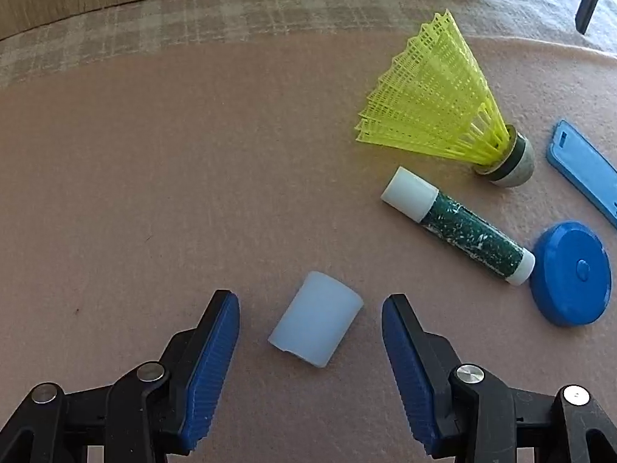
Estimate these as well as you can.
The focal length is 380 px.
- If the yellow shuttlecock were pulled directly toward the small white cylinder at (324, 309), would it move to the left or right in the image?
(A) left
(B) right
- (A) left
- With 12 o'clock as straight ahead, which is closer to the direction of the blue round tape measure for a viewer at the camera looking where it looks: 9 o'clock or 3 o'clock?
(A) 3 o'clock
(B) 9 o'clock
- (A) 3 o'clock
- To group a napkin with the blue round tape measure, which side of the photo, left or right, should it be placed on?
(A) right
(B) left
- (A) right
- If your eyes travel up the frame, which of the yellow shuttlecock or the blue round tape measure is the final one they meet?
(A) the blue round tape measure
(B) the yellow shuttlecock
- (B) the yellow shuttlecock
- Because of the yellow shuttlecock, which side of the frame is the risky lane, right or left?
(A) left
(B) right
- (B) right
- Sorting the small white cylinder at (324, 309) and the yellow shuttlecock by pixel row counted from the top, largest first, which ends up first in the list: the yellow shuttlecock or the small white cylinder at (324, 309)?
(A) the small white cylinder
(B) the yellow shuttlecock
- (A) the small white cylinder
